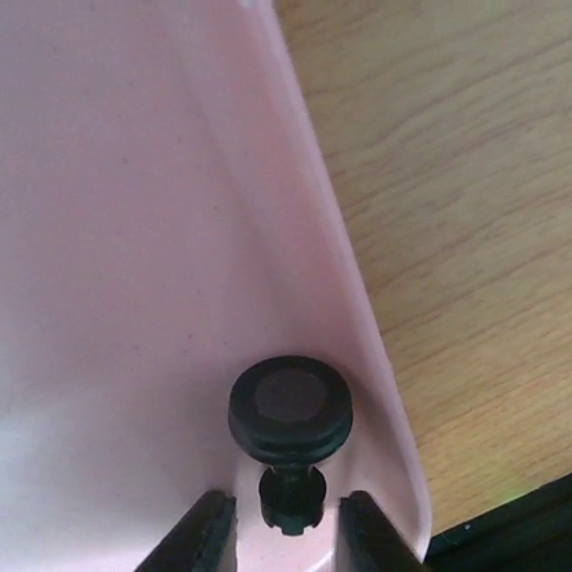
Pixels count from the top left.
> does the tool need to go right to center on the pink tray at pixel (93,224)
no
